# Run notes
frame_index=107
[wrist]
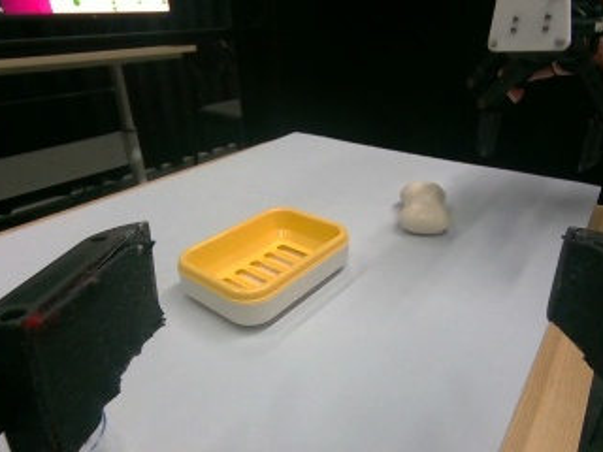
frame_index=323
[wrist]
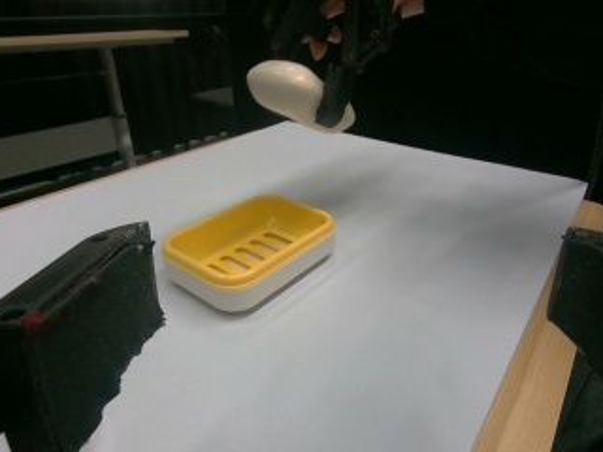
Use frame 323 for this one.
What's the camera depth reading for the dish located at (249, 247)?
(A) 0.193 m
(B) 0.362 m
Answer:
(B)
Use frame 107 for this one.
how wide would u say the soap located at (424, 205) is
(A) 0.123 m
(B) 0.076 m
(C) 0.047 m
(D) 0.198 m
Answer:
(C)
